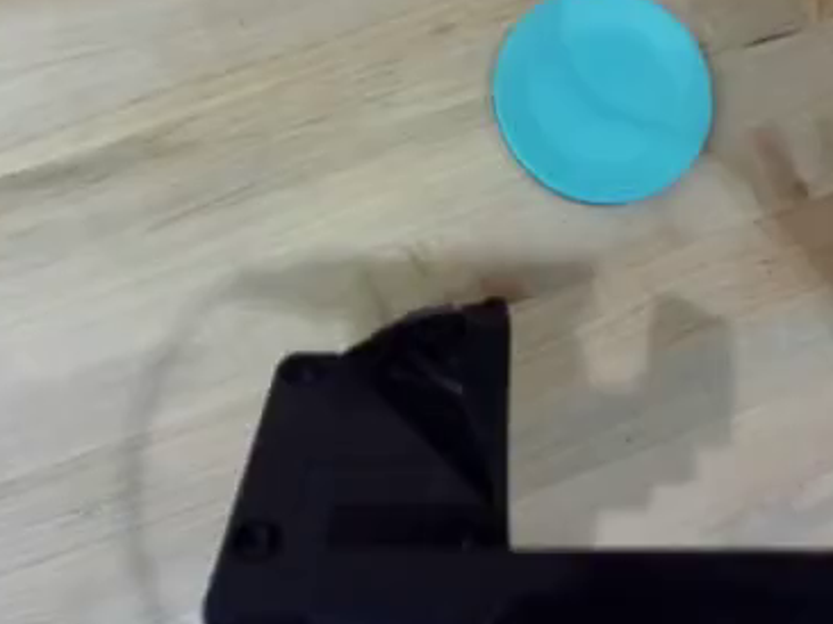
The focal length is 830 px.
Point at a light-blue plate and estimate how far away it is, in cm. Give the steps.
Position in the image: (599, 80)
Opposite edges: (492, 96), (711, 96)
Apparent size = 711 - 492 = 219 px
Actual size ~ 11.5 cm
Distance from the camera = focal length * actual size / apparent size = 830 * 11.5 / 219 = 43.6 cm
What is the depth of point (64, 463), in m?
0.383
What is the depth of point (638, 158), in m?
0.429
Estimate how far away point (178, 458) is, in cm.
39.0
